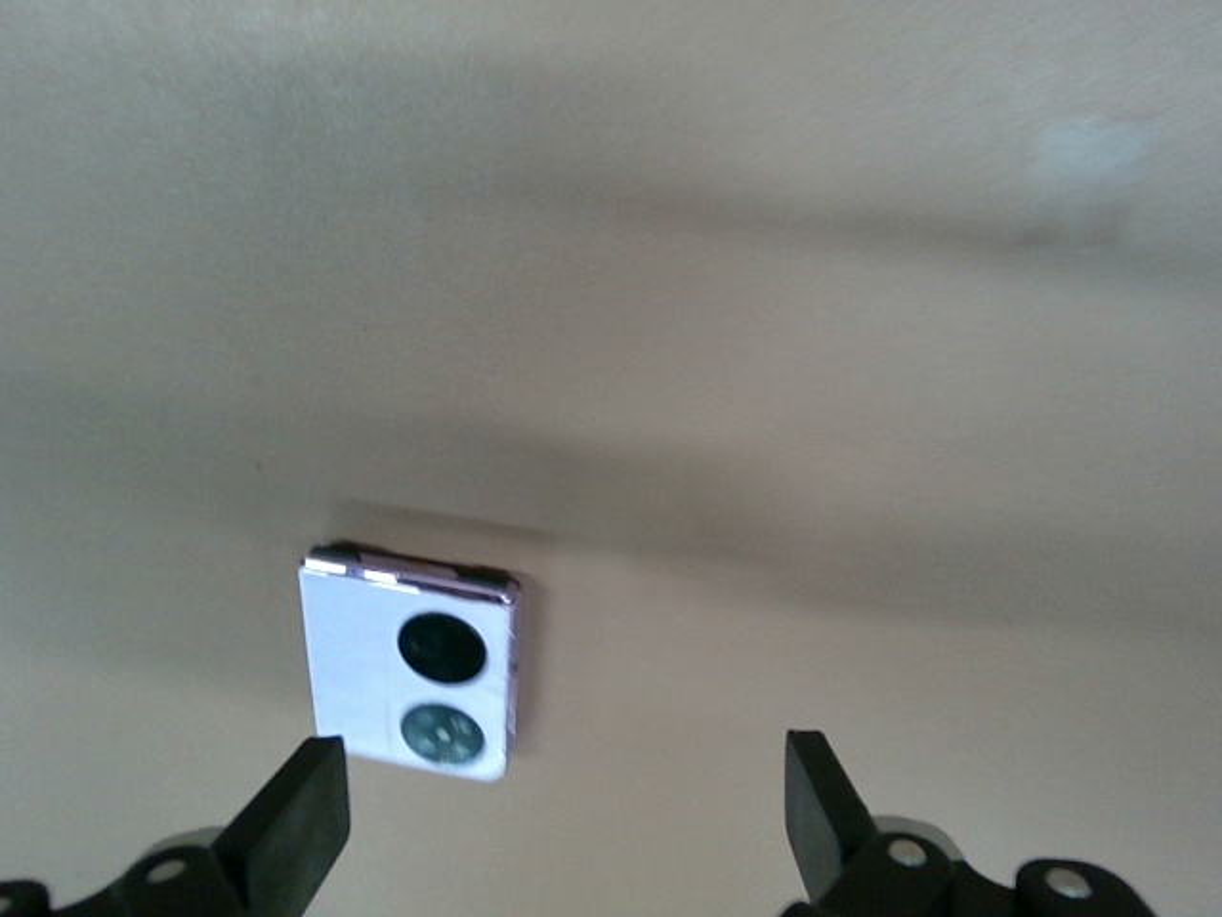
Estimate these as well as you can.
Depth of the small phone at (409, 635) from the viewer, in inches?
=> 10 in.
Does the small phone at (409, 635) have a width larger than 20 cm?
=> No.
